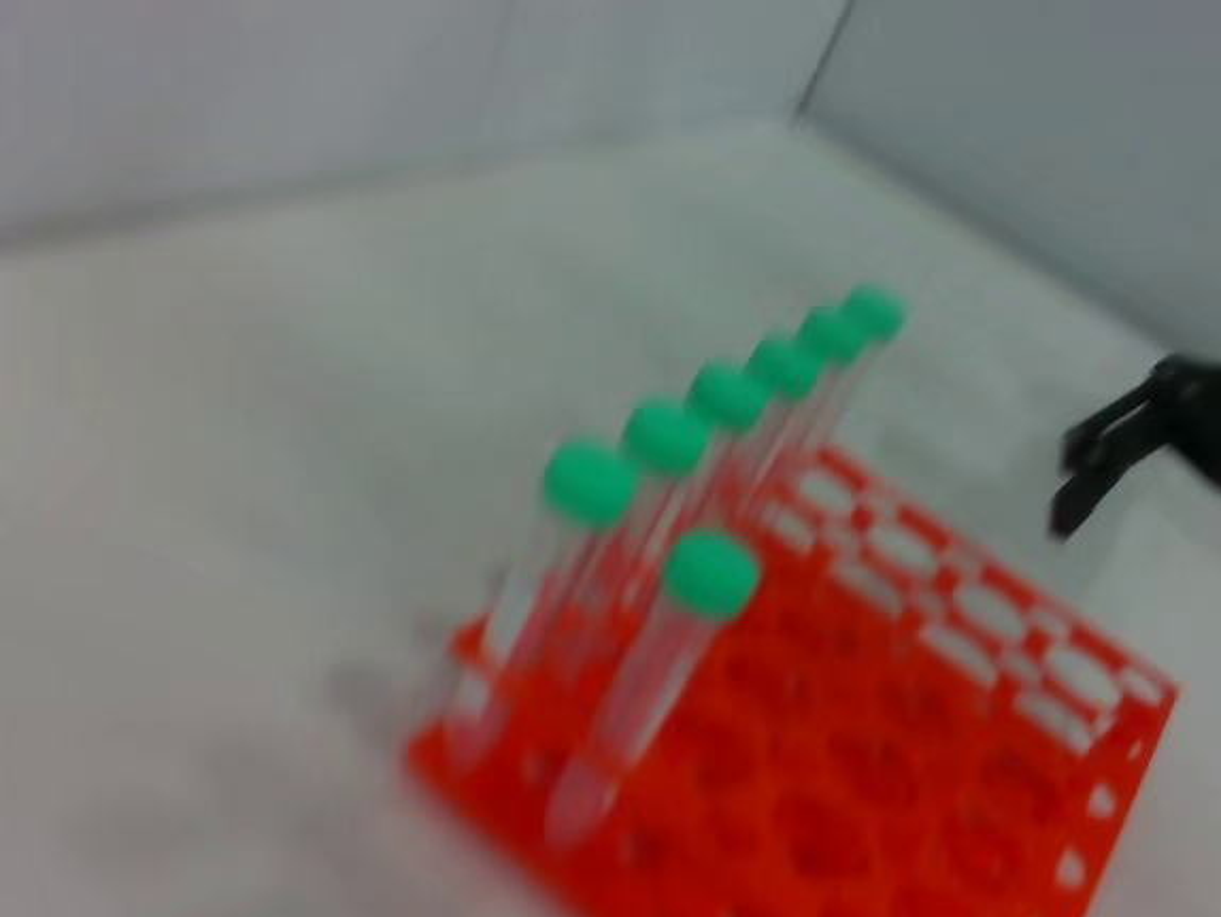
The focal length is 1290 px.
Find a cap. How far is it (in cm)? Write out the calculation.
Position in the image: (711, 575)
Endpoints: (670, 553), (752, 594)
Apparent size = √((752 - 670)² + (594 - 553)²) = 92 px
Real size ≈ 2.0 cm
Depth = focal length × real size / apparent size = 1290 × 2.0 / 92 = 28.0 cm
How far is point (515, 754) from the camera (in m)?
0.354
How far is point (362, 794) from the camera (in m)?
0.347
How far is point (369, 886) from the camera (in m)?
0.328
